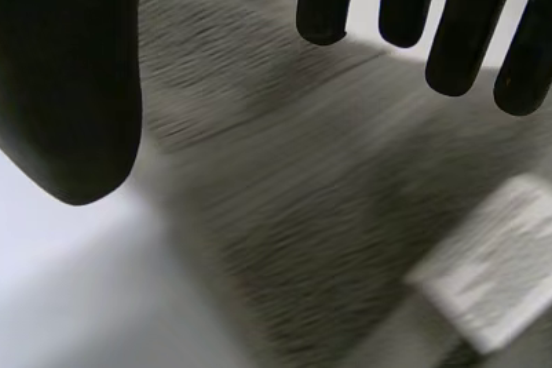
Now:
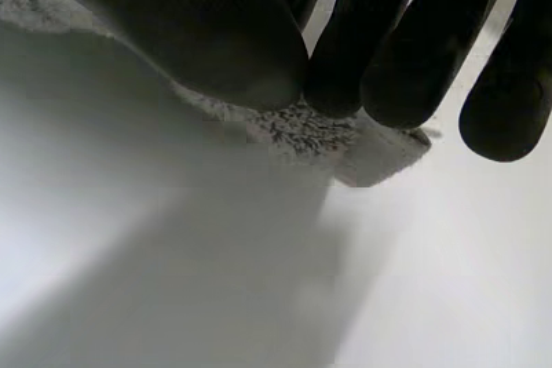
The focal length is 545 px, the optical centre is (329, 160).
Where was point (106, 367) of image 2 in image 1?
out of view
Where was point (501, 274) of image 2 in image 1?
out of view
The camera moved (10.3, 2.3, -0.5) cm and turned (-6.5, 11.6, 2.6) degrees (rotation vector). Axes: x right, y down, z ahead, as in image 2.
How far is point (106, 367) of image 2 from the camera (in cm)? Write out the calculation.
Same point in image 1: out of view, so can't triangulate
Estimated depth ≈ 17.6 cm
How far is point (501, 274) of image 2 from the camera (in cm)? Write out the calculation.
Same point in image 1: out of view, so can't triangulate
Estimated depth ≈ 33.1 cm
